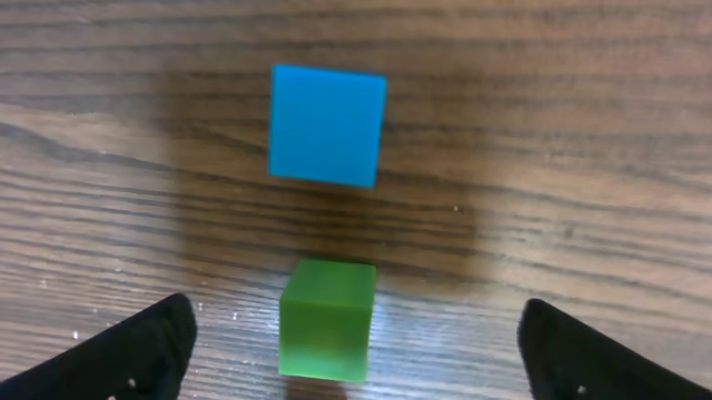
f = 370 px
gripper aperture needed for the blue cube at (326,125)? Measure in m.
0.027m

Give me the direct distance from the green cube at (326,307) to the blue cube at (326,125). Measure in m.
0.049m

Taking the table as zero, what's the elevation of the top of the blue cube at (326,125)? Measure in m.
0.025m

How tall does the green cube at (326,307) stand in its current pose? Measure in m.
0.026m

